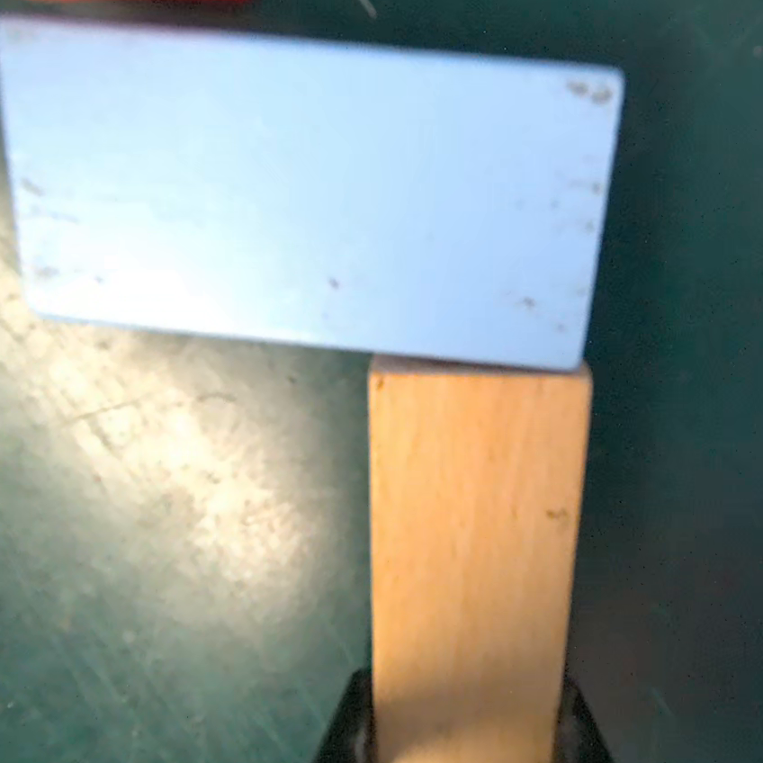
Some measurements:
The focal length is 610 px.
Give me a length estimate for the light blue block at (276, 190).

6.1 cm

